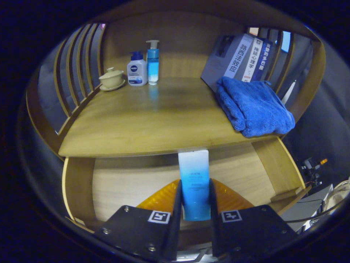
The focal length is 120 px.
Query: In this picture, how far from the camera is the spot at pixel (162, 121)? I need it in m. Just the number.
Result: 0.227
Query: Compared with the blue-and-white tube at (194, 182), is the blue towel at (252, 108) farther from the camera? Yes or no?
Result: Yes.
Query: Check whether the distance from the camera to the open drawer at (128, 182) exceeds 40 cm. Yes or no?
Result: No.
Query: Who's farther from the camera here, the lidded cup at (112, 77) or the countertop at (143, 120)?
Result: lidded cup
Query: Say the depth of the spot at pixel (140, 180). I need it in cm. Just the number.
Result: 25.1
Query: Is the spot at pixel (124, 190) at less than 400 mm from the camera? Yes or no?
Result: Yes.
